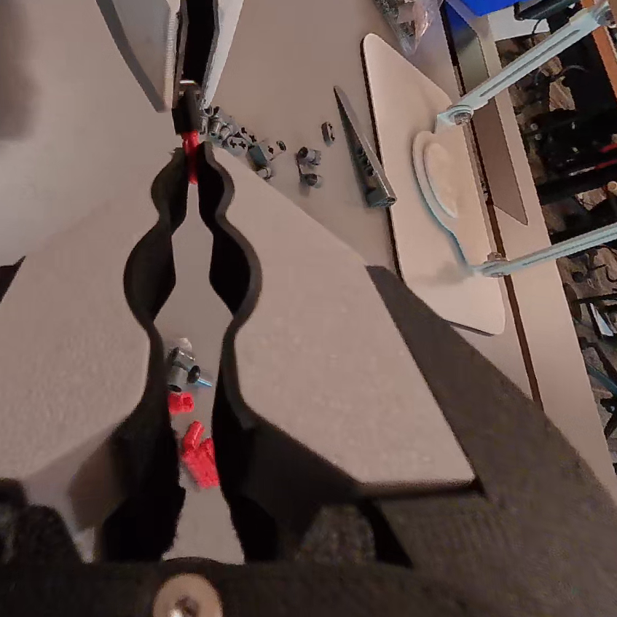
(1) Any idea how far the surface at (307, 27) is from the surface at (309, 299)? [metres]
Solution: 0.345 m
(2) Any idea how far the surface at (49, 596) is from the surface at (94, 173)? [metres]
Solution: 0.188 m
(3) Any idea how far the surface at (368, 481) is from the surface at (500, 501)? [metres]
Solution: 0.014 m
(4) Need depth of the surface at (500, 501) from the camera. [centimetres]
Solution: 7.2 cm
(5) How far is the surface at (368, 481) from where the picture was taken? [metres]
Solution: 0.070 m
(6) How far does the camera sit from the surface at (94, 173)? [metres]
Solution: 0.212 m
